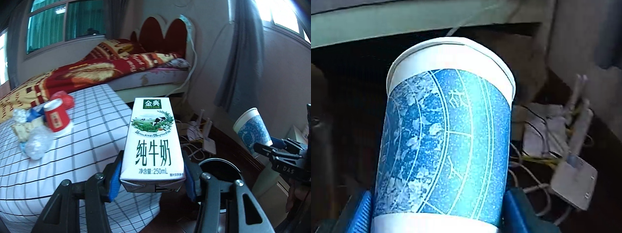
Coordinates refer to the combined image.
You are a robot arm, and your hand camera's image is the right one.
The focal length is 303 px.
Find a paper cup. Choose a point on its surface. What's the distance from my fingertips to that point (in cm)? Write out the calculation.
Where the fingertips would meet: at (439, 200), depth ≈ 12.9 cm
Paper cup: at (446, 147), depth ≈ 10.5 cm
Ahead = object depth − fingertip depth = 10.5 − 12.9 = -2.4 cm
Right of the fingertips ≈ 0.2 cm
Down from the fingertips ≈ -2.6 cm
Total distance = √(ahead² + right² + down²) = √((-2.4)² + 0.2² + (-2.6)²) = 3.5 cm
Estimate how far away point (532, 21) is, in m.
0.90
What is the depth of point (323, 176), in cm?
64.1
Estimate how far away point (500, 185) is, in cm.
10.6
